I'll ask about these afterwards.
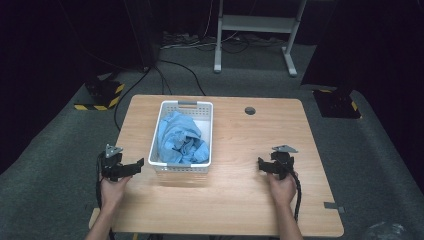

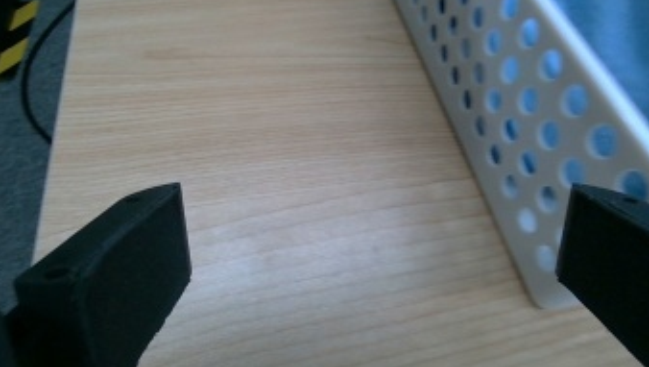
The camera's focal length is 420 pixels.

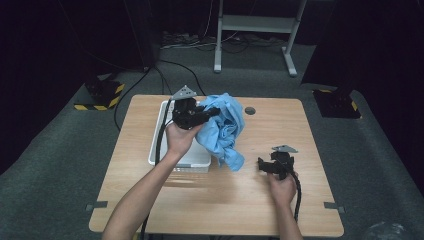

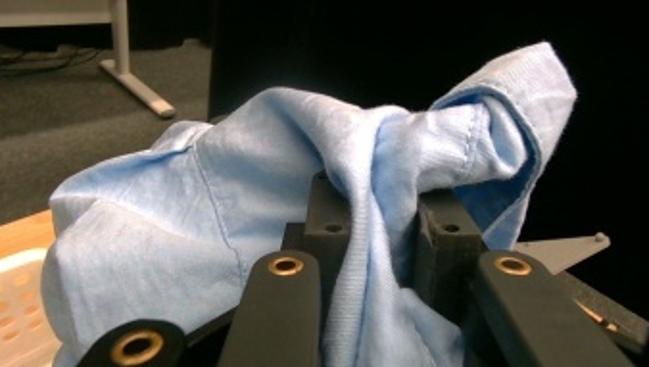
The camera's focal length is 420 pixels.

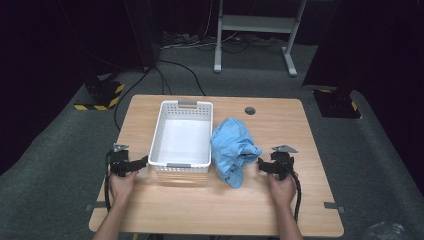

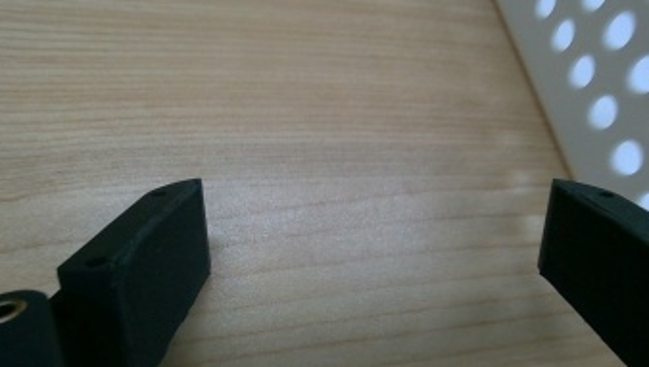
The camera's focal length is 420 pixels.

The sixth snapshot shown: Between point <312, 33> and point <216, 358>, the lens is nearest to point <216, 358>.
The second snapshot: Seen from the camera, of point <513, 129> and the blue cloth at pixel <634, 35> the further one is point <513, 129>.
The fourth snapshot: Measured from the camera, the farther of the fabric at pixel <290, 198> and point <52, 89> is point <52, 89>.
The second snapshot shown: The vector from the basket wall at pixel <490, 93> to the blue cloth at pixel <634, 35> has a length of two inches.
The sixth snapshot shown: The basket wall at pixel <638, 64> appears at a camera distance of four inches.
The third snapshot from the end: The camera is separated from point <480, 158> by three inches.
